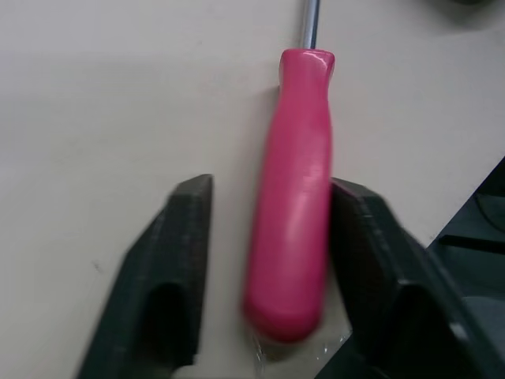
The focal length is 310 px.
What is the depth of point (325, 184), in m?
0.087
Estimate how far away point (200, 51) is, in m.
0.118
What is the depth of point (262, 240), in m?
0.082
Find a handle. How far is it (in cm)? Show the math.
Position in the image: (292, 197)
Edge pixels: (258, 191), (329, 199)
Size in the image = sqrt((329 - 258)**2 + (199 - 191)**2) = 71 px
Actual size ~ 2.1 cm
Distance from the camera = focal length * actual size / size in the image = 310 * 2.1 / 71 = 9.2 cm
